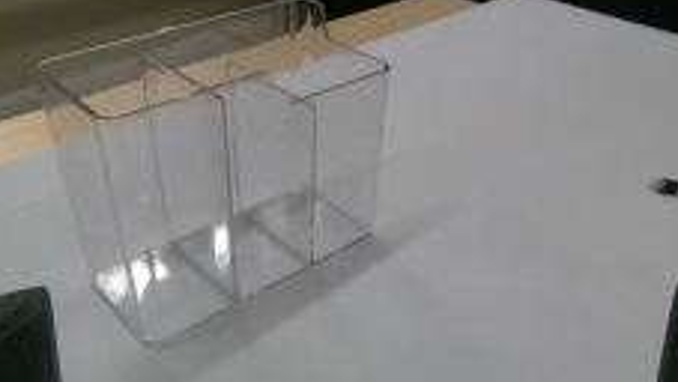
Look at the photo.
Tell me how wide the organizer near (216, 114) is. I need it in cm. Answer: 13.2 centimetres
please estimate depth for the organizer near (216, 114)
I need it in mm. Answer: 218 millimetres
